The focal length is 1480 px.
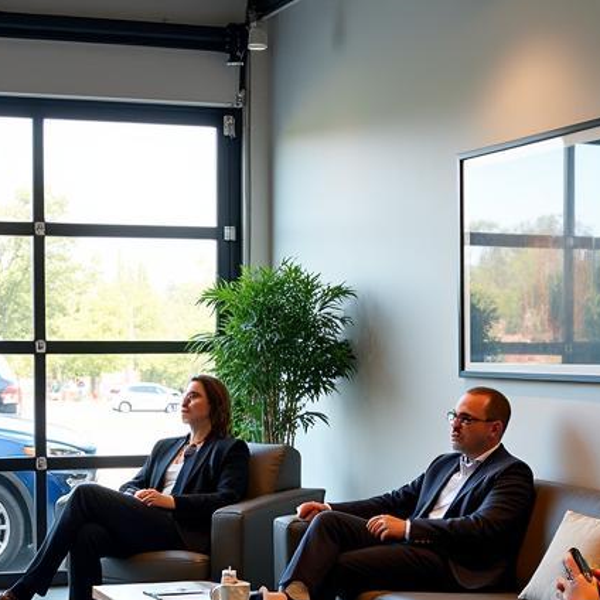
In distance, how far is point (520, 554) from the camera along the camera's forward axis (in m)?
5.32

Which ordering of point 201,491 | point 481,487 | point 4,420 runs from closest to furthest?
point 481,487 → point 201,491 → point 4,420

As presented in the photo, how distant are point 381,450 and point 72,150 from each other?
2.54m

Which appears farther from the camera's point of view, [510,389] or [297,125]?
[297,125]

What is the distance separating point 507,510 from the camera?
525 centimetres

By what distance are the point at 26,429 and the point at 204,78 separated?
2166 mm

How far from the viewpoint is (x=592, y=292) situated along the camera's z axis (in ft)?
17.6

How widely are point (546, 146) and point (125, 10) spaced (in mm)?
3224

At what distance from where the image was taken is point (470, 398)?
555cm

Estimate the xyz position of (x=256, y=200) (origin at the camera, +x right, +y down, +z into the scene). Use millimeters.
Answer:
(-242, -549, 8351)

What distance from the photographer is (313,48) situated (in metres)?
7.77

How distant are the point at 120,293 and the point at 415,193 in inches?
86.3

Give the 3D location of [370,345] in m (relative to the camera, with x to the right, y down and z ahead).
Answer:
(0.33, 0.22, 7.02)

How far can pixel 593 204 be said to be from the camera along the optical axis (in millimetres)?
5375

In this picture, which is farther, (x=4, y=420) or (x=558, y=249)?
(x=4, y=420)

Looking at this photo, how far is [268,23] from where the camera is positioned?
8.39 meters

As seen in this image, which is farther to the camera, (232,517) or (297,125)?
(297,125)

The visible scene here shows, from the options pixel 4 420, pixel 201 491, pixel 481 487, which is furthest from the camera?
pixel 4 420

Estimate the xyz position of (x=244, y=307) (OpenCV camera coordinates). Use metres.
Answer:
(-0.27, 0.04, 7.12)

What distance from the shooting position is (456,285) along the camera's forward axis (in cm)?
629

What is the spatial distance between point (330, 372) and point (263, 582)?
1355 mm

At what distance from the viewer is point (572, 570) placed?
10.4 feet

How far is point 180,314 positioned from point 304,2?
1803mm
